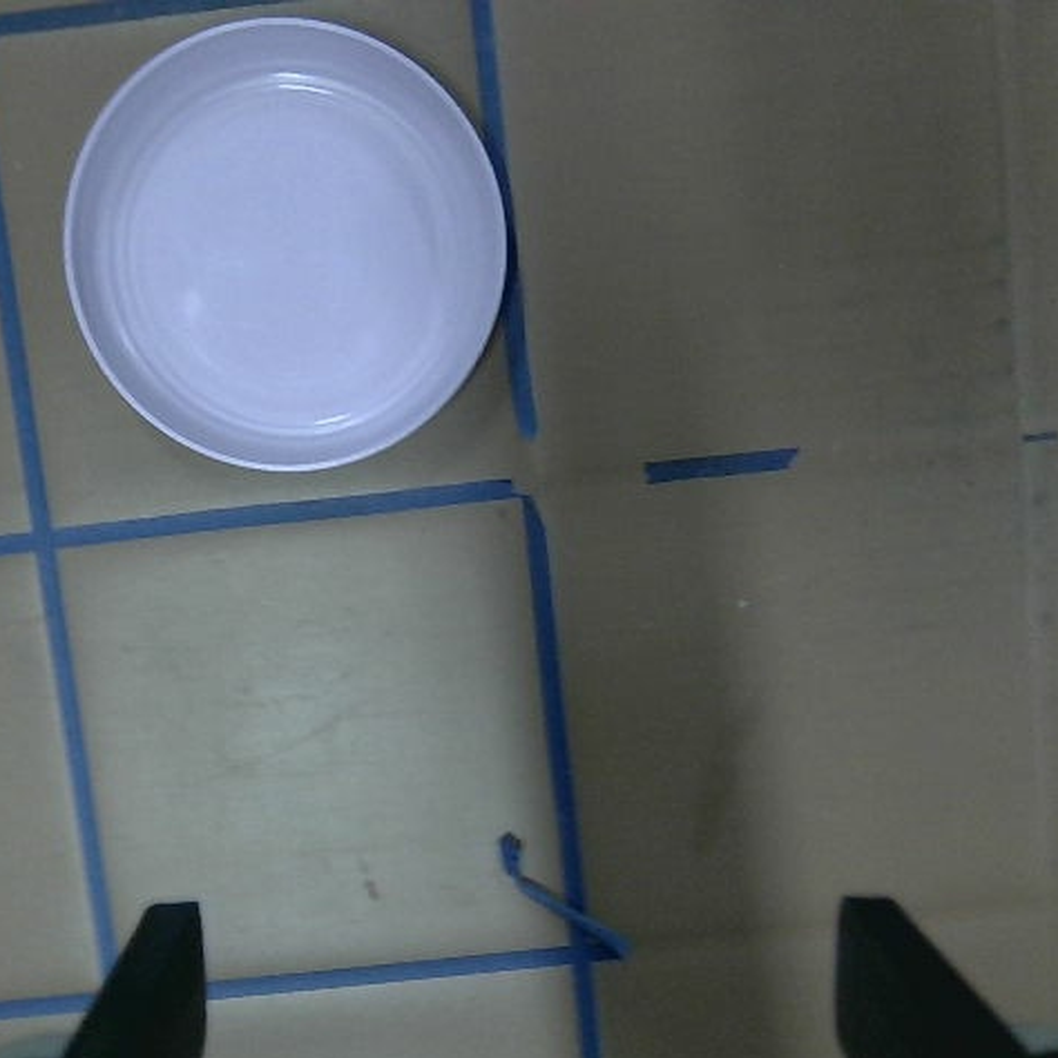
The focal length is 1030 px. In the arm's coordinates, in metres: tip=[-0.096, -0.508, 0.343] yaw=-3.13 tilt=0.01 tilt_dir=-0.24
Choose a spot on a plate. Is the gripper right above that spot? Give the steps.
Plate: pixel (284, 224)
Going straight down, the gripper lands at: (479, 583)
Gap right in the image ≈ -0.091 m
Gap up in the image ≈ 0.171 m
Image right, in the arm's axes = (cos(yaw), sin(yaw)) = (cos(-3.13), sin(-3.13)) = (-1.000, -0.012)
Image up, in the arm's axes = (-sin(yaw), cos(yaw)) = (0.012, -1.000)
Move = gap right * image right + gap up * image up = -0.091 * (-1.000, -0.012) + 0.171 * (0.012, -1.000) = (0.093, -0.170) m
Target = tip + move = (-0.096, -0.508) + (0.093, -0.170) = (-0.003, -0.678) m
Length of the move = sqrt(0.093^2 + (-0.170)^2) = 0.194 m
Lined up (within 0.02 m)? 0.194 >= 0.02, so no
